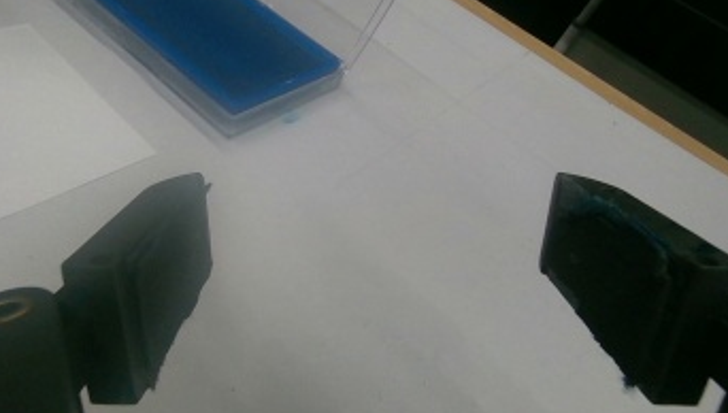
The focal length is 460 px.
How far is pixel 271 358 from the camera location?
153 mm

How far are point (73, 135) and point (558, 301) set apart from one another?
0.224m

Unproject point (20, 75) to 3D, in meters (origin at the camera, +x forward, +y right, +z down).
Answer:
(0.191, -0.151, -0.057)

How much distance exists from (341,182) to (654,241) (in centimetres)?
15.7

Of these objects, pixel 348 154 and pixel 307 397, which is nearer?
pixel 307 397

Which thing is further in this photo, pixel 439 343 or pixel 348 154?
pixel 348 154

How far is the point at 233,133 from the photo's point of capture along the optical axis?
211 millimetres

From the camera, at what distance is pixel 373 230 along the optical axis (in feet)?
0.676

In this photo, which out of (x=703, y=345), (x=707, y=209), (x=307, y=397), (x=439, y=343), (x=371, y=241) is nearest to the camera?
(x=703, y=345)

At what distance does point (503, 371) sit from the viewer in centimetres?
18.3

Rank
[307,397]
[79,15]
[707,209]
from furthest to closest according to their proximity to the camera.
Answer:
[707,209] → [79,15] → [307,397]

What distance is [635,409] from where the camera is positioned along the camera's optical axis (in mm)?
194

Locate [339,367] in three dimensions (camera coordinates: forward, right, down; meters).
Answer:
(0.160, -0.009, 0.055)

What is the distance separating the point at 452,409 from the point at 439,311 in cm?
3.8

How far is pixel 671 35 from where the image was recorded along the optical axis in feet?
4.650

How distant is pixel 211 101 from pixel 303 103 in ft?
0.179

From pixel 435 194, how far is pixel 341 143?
5.4cm

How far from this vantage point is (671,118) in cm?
154.1

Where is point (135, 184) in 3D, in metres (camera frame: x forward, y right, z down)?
(0.177, -0.090, -0.009)

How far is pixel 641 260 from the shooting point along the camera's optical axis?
0.076 metres

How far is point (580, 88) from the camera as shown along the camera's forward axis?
39.2 cm

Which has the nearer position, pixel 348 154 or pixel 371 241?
pixel 371 241

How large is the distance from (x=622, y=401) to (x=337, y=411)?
0.122 m
